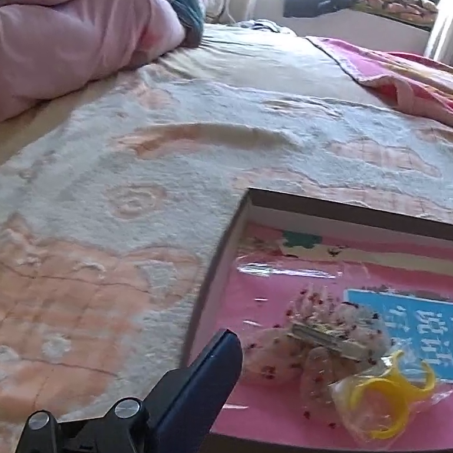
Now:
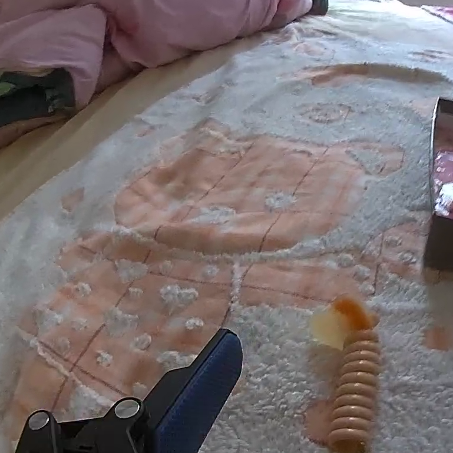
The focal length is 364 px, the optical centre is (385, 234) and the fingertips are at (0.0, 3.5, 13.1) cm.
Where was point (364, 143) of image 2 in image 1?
[161, 250]
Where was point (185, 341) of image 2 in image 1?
out of view
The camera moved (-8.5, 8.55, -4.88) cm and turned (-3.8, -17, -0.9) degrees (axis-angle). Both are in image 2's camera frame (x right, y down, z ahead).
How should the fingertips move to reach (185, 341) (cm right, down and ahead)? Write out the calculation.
Same point in image 1: out of view, so can't triangulate
Depth by eye ~ 16.4 cm
Right of the camera ~ -10.5 cm
Down from the camera ~ 5.6 cm
Offset = (right, down, depth) - fingertips = (-10.5, 5.6, 16.4) - (0.0, 3.5, 13.1) = (-10.5, 2.1, 3.3) cm
Between the fingers? no
